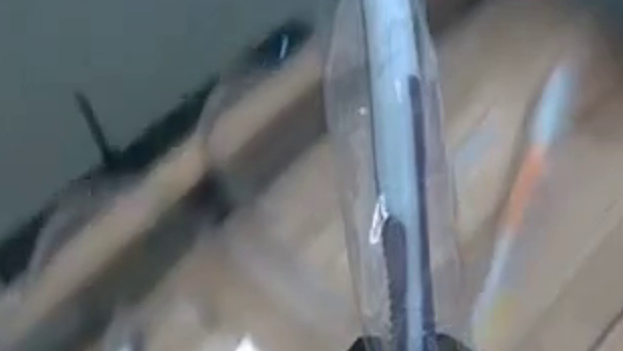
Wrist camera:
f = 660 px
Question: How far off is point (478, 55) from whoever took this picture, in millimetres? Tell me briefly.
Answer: Seen from the camera, point (478, 55) lies at a depth of 385 millimetres.

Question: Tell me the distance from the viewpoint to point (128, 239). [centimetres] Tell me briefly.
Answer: From the lens, point (128, 239) is about 30.9 centimetres away.

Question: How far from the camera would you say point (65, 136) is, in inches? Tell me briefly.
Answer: Looking through the camera, point (65, 136) is about 48.7 inches away.

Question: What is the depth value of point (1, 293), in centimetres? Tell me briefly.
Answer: Point (1, 293) appears at a camera distance of 29.7 centimetres.

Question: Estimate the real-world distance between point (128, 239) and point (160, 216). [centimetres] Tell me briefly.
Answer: The Euclidean distance from point (128, 239) to point (160, 216) measures 1.8 centimetres.

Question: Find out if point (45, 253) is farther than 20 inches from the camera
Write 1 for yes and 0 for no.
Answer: 0

